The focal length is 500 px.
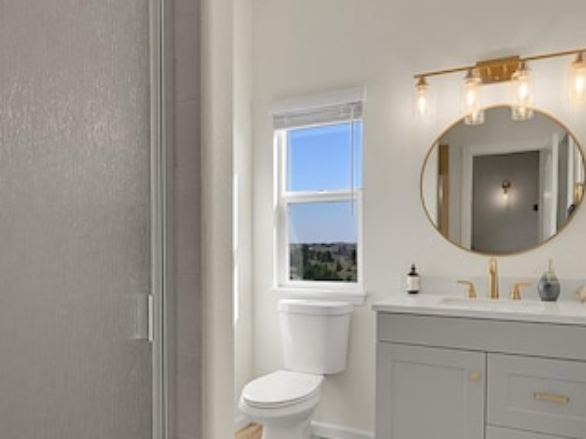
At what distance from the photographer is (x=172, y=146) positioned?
1180mm

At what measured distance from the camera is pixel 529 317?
195 centimetres

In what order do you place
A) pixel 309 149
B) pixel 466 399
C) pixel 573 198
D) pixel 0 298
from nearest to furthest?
pixel 0 298 < pixel 466 399 < pixel 573 198 < pixel 309 149

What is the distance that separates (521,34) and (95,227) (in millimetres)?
2326

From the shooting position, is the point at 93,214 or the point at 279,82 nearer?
the point at 93,214

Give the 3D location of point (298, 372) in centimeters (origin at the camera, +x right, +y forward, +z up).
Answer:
(2, 268, -85)

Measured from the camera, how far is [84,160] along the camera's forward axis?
0.99 meters

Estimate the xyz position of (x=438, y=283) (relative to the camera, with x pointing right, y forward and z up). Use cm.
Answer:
(75, 263, -35)

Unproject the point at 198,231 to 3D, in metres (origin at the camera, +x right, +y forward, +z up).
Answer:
(-0.22, 1.16, -0.03)

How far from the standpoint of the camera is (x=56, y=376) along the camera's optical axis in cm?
90

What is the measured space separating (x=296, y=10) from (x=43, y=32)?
236 centimetres

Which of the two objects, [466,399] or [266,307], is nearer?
[466,399]

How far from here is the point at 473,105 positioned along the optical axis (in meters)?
2.55

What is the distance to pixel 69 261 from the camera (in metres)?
0.94

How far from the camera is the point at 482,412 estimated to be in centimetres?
200

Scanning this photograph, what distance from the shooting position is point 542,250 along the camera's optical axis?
96.5 inches

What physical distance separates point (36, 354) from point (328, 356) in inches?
78.9

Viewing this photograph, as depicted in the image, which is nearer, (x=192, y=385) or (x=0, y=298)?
(x=0, y=298)

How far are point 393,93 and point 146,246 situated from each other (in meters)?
2.02

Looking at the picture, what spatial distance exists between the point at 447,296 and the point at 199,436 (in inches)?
67.6

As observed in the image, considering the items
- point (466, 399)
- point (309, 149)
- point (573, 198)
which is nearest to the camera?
point (466, 399)

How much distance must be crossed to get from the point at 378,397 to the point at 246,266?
121 cm

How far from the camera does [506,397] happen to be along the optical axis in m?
1.96
